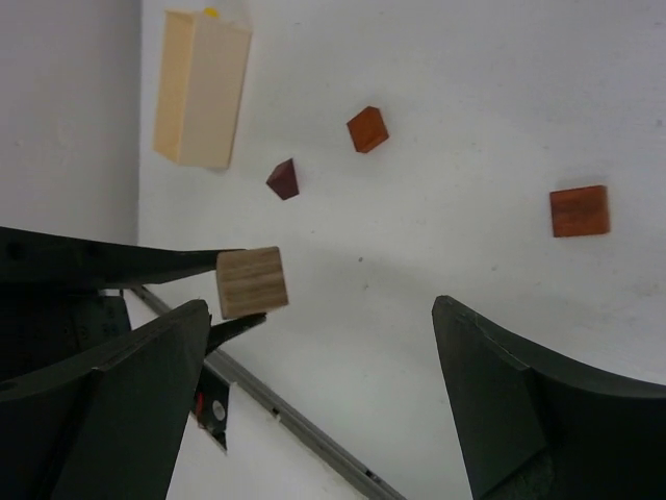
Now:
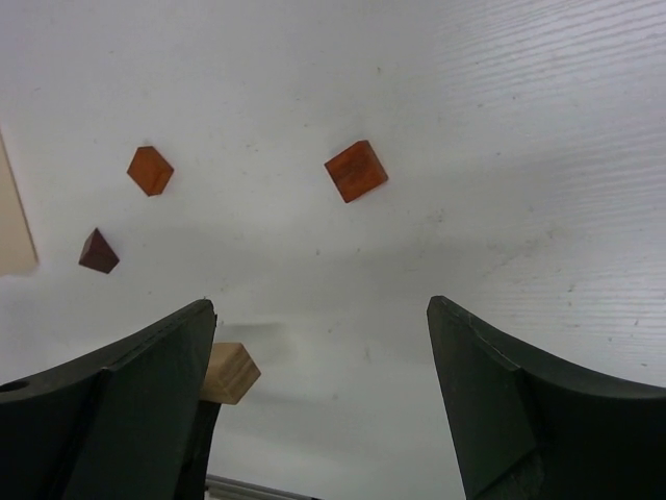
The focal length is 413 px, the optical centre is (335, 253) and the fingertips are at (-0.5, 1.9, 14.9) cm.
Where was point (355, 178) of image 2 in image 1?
[577, 218]
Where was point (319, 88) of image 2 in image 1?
[579, 118]
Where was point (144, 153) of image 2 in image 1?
[370, 113]
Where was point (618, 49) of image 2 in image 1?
out of view
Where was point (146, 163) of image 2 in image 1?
[368, 122]
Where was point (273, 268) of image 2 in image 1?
[440, 262]
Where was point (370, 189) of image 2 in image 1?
[587, 234]
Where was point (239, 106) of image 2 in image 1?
[483, 105]
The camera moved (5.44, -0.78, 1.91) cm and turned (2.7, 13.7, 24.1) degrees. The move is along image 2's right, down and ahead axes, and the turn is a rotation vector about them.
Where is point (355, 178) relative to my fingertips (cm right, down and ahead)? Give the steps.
Same point in image 1: (577, 218)
Lens distortion: small
With the camera's turn undone = (577, 218) rotated by (-2.7, -13.7, -24.1) degrees = (433, 173)
Parallax in x = 433 - 355 = 78 px
Pixels from centre = 433 - 335 = 98 px
Depth = (focal length × move right - pixels from centre × move ahead) / parallax = (413 × 5.44 - 98 × 1.91) / 78 = (2246.72 - 187.18) / 78 = 2059.54 / 78 = 26.4 cm
Right of the camera = (x - centre x) × depth / focal length = (355 - 335) × 26.4 / 413 = 1.3 cm
Down from the camera = (y - centre y) × depth / focal length = (178 - 253) × 26.4 / 413 = -4.8 cm
Offset = (right, down, depth) - fingertips = (1.3, -4.8, 26.4) - (-0.5, 1.9, 14.9) = (1.8, -6.7, 11.5) cm
Between the fingers? no
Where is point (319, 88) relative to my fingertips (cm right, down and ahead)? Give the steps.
Same point in image 1: (579, 118)
Lens distortion: small
With the camera's turn undone = (579, 118) rotated by (-2.7, -13.7, -24.1) degrees = (398, 90)
Parallax in x = 398 - 319 = 79 px
Pixels from centre = 398 - 335 = 63 px
Depth = (focal length × move right - pixels from centre × move ahead) / parallax = (413 × 5.44 - 63 × 1.91) / 79 = (2246.72 - 120.33) / 79 = 2126.39 / 79 = 26.9 cm
Right of the camera = (x - centre x) × depth / focal length = (319 - 335) × 26.9 / 413 = -1.0 cm
Down from the camera = (y - centre y) × depth / focal length = (88 - 253) × 26.9 / 413 = -10.7 cm
Offset = (right, down, depth) - fingertips = (-1.0, -10.7, 26.9) - (-0.5, 1.9, 14.9) = (-0.5, -12.6, 12.0) cm
Between the fingers? no
